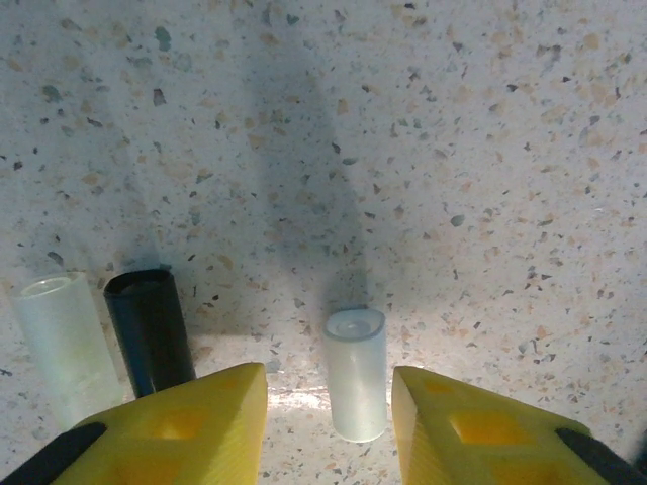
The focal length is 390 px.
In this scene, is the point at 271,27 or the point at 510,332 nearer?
the point at 271,27

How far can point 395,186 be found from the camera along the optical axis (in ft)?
0.315

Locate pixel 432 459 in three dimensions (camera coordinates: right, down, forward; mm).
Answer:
(17, 34, 61)

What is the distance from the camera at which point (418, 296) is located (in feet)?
0.346

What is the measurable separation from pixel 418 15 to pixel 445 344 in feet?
0.274

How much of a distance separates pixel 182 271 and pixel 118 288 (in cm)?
1.5

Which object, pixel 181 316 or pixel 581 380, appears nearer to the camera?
pixel 181 316

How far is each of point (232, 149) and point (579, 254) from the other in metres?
0.095

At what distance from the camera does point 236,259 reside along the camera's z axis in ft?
0.322

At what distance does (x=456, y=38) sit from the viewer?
0.087m

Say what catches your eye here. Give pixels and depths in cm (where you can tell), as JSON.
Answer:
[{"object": "table", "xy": [455, 153], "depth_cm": 9.5}, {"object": "clear cap", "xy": [354, 374]}]

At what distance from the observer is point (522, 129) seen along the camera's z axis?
95 mm

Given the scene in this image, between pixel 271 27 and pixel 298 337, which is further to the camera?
pixel 298 337

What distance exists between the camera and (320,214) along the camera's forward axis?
9.7cm

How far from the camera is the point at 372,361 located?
10.2 centimetres

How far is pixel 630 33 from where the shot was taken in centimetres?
9.0

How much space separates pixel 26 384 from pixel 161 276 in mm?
51

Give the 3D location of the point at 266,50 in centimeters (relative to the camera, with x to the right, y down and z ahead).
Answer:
(-1.2, -4.1, 8.5)
